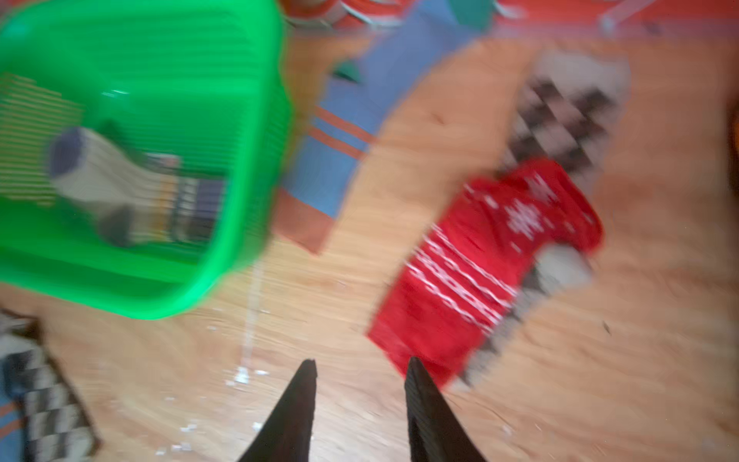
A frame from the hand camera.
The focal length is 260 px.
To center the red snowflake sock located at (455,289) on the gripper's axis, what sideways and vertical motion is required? 7.6 centimetres to the right, 5.2 centimetres down
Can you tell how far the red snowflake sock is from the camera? 21.4 centimetres
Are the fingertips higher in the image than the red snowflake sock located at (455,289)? no
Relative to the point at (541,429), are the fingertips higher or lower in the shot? higher
